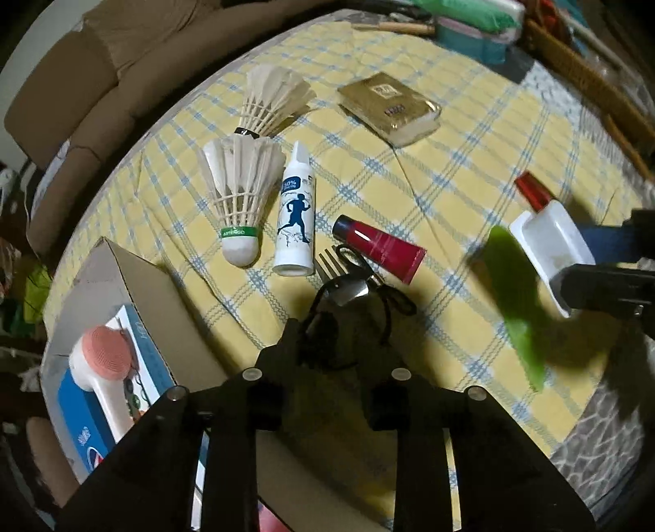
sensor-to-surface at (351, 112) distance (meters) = 0.19
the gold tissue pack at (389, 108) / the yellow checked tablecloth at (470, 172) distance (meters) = 0.08
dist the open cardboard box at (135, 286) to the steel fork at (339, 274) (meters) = 0.12
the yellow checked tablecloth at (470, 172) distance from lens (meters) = 0.16
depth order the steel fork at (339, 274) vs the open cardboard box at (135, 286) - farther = steel fork
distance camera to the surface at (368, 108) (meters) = 0.16
